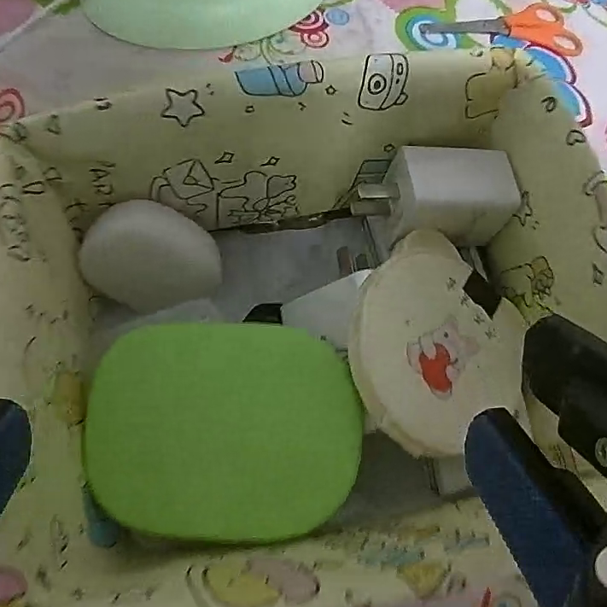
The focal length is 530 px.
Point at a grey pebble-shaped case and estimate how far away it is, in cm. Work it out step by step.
Position in the image: (150, 253)
Edges: (89, 228), (213, 291)
Apparent span = √((213 - 89)² + (291 - 228)²) = 139 px
True span ≈ 5.4 cm
Distance from the camera = focal length × true span / apparent span = 530 × 5.4 / 139 = 20.6 cm
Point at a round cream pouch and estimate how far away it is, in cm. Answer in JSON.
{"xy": [436, 351], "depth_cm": 16.5}
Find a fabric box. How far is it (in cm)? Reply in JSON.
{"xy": [35, 274], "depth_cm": 15.6}
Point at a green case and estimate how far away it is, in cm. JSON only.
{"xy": [223, 432], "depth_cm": 16.2}
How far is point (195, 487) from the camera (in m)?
0.15
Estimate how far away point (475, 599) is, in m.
0.17
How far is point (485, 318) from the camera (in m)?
0.18
